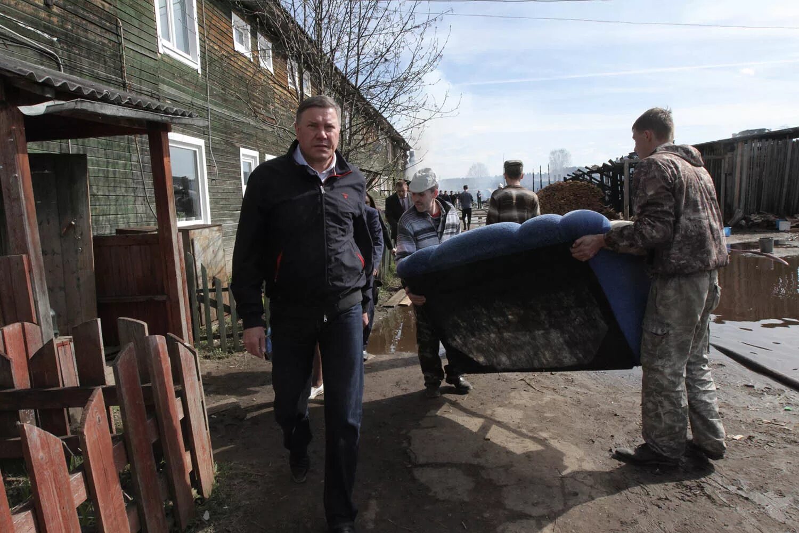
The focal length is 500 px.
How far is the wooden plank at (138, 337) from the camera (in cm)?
247.3
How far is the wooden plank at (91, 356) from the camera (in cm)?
265.6
